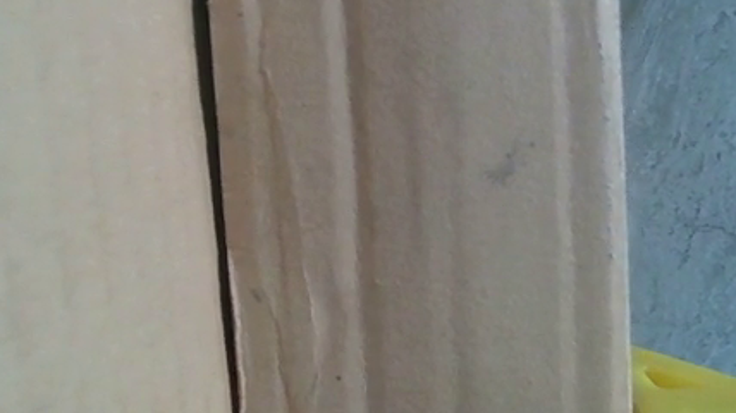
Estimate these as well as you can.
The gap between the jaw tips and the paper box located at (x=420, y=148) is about 5 cm.
